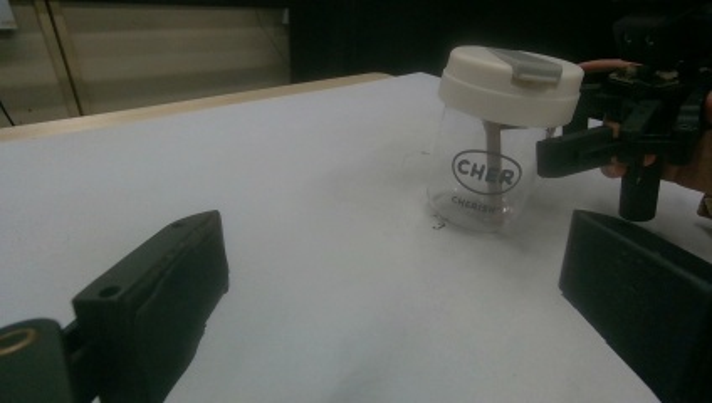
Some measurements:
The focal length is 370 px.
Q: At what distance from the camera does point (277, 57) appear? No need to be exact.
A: 73 inches.
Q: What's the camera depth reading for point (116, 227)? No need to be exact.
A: 9 inches.
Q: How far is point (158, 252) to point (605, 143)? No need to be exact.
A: 9 inches.
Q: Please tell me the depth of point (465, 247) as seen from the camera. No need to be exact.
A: 10 inches.
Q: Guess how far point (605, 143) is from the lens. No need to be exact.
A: 8 inches.
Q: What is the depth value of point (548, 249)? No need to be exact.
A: 10 inches.
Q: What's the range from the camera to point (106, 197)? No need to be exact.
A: 10 inches.
